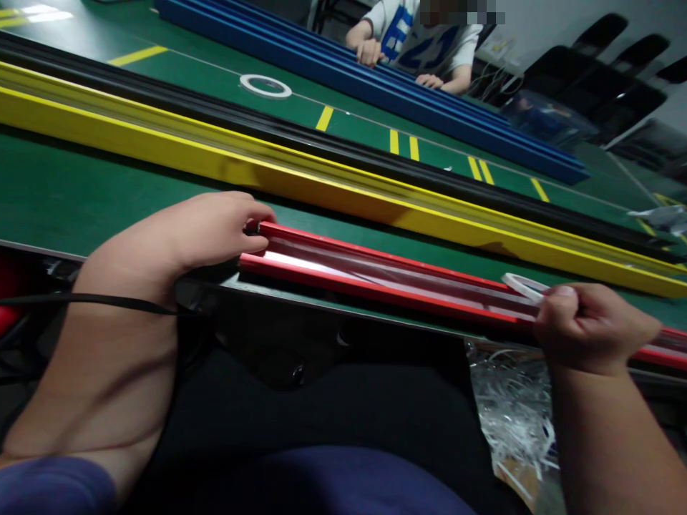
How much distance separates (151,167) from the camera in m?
0.26

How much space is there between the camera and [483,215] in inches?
14.64

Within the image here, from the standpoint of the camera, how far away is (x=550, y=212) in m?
0.51

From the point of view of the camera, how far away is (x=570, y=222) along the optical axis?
1.653 feet

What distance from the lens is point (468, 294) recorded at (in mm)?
338

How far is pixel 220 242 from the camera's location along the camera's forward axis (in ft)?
0.58

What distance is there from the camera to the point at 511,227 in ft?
1.26

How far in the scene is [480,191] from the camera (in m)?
0.45

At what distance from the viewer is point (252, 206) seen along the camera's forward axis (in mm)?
203
